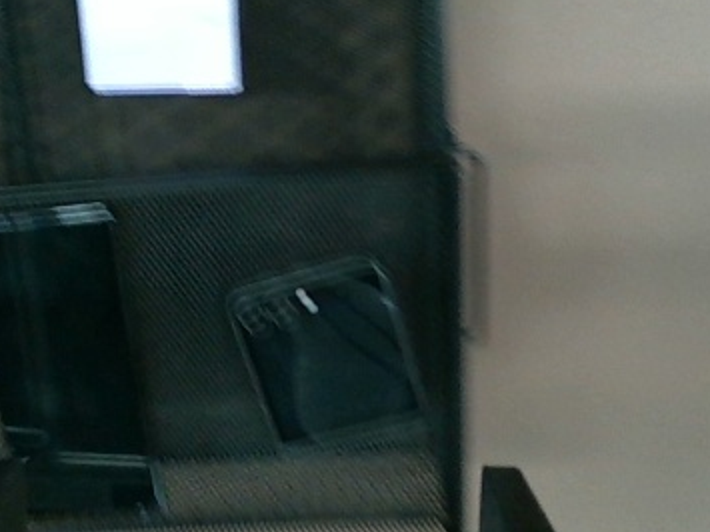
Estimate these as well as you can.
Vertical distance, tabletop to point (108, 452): 1.3 inches
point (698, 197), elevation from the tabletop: 0.0 inches
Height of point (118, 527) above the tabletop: 4.7 inches
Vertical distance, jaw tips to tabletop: 12.4 inches
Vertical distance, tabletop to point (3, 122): 0.7 inches
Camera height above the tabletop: 18.0 inches
